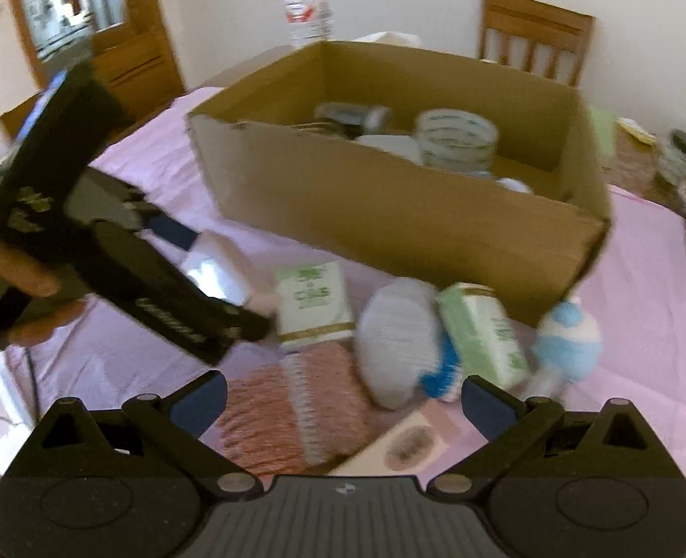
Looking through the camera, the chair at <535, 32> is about 88.8 cm away.
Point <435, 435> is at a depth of 15.0 cm.
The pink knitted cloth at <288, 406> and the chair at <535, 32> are 131.9 cm apart.
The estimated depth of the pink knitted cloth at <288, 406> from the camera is 16.7 cm.
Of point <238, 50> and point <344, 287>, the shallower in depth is point <344, 287>.
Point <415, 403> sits 20.4 cm from the camera.
